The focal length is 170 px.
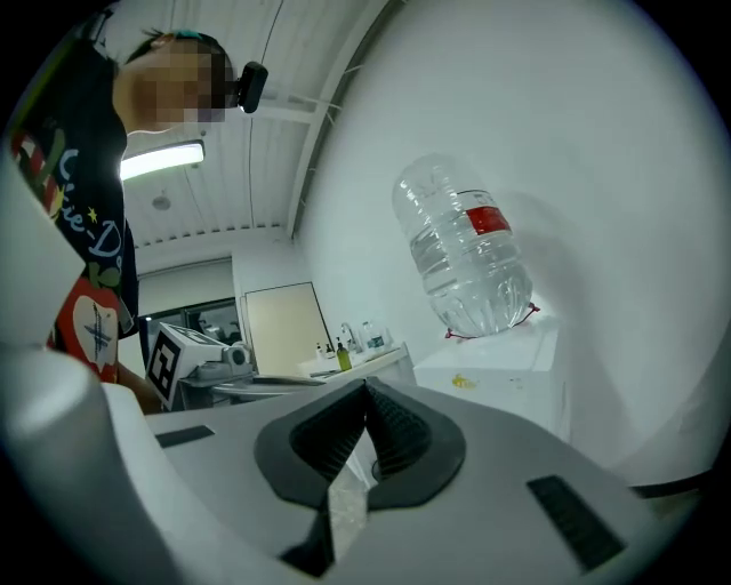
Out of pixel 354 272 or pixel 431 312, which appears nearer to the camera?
pixel 431 312

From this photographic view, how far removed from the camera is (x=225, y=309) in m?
2.228

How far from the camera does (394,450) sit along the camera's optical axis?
0.228 ft

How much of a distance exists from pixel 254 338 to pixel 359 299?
1.473m

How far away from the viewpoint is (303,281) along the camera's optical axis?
8.079ft

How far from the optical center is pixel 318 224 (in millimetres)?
1827

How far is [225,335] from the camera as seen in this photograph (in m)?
2.126

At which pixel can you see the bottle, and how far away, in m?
(466,253), 0.296 m

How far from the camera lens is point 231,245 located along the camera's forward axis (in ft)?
7.605

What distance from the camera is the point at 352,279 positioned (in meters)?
1.341

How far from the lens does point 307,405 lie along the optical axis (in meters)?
0.069

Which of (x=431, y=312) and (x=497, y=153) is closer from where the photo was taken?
(x=497, y=153)

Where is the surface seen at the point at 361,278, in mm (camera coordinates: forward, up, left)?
(1218, 95, 36)

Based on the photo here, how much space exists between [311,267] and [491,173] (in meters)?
2.221

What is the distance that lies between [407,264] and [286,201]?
233.5 cm

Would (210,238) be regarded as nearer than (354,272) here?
No

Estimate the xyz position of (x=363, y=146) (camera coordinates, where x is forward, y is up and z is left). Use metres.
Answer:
(0.924, 0.941, 0.018)

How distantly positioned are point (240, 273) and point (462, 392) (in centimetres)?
287.0
